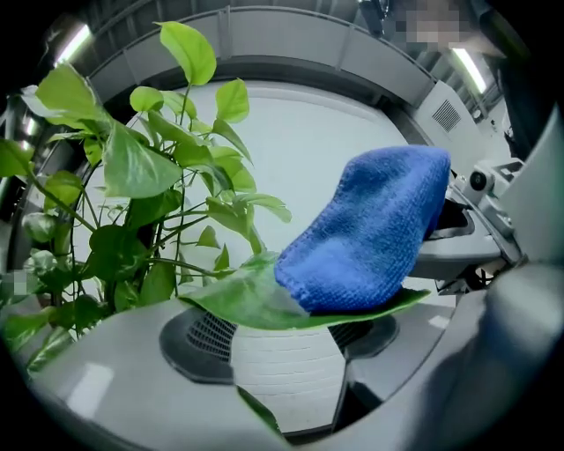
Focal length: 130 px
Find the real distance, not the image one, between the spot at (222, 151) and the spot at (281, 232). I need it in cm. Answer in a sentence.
In the real scene, the spot at (222, 151) and the spot at (281, 232) are separated by 38.9 centimeters, point to point.
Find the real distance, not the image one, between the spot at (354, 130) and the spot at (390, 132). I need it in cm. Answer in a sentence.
In the real scene, the spot at (354, 130) and the spot at (390, 132) are separated by 73.3 centimeters, point to point.
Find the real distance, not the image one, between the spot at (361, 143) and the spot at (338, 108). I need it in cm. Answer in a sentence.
In the real scene, the spot at (361, 143) and the spot at (338, 108) are separated by 56.6 centimeters, point to point.
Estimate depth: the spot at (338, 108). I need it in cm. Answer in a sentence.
The range from the camera to the spot at (338, 108) is 107.8 centimeters.
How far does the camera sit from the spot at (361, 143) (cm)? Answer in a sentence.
The spot at (361, 143) has a depth from the camera of 91.7 centimeters.
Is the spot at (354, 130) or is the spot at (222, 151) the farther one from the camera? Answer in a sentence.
Measured from the camera, the farther of the spot at (354, 130) and the spot at (222, 151) is the spot at (354, 130).
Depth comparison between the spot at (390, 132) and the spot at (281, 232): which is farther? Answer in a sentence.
Comparing how far the spot at (390, 132) and the spot at (281, 232) are from the camera, the farther is the spot at (390, 132).
